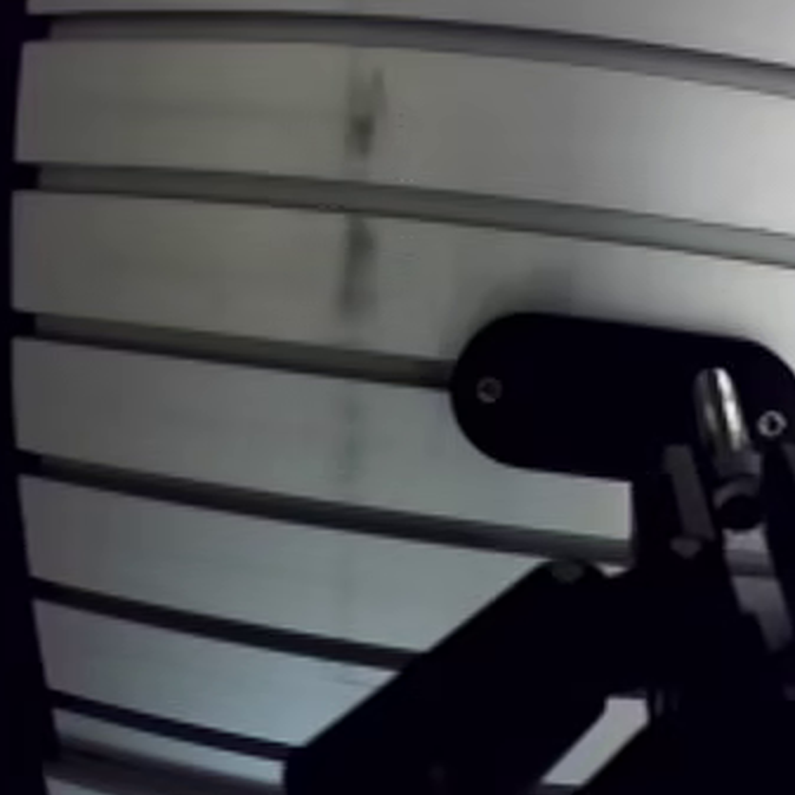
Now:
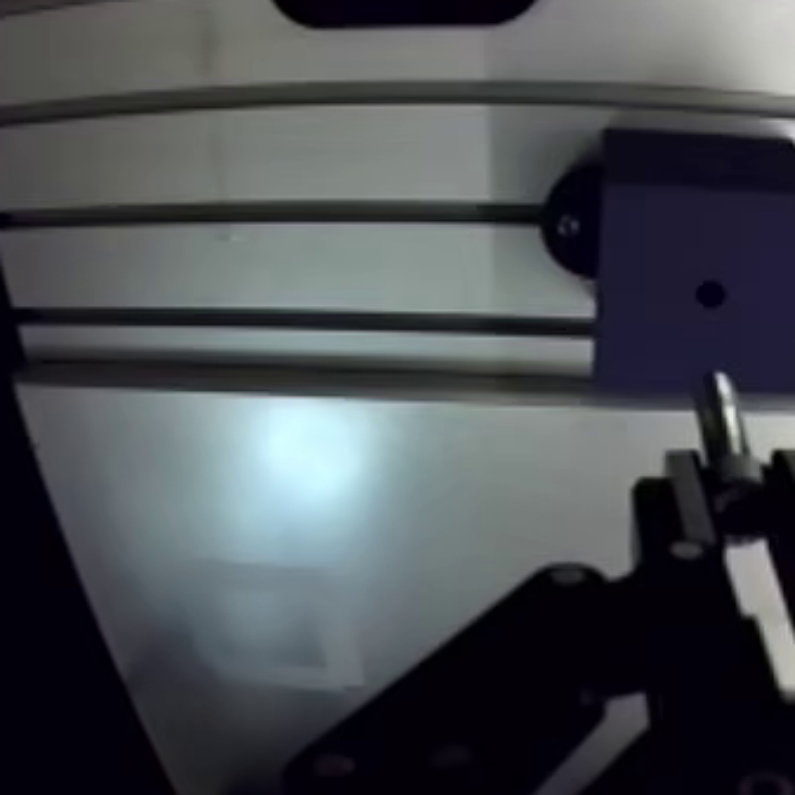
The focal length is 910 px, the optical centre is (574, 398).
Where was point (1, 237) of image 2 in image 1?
[40, 607]
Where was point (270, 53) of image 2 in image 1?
[436, 478]
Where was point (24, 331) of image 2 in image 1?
[59, 715]
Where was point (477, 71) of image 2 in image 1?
hidden
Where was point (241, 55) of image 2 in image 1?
[397, 474]
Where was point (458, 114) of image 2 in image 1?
hidden
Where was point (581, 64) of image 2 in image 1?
out of view
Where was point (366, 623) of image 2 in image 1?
out of view
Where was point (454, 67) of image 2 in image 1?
hidden
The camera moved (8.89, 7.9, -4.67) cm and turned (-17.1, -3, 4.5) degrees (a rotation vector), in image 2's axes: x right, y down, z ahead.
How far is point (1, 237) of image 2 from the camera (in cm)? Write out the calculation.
Same point in image 1: (40, 607)
Lens distortion: too large to triangulate
Depth ≈ 35.9 cm
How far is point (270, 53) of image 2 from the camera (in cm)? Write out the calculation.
Same point in image 1: (436, 478)
Lens distortion: too large to triangulate
Depth ≈ 32.0 cm
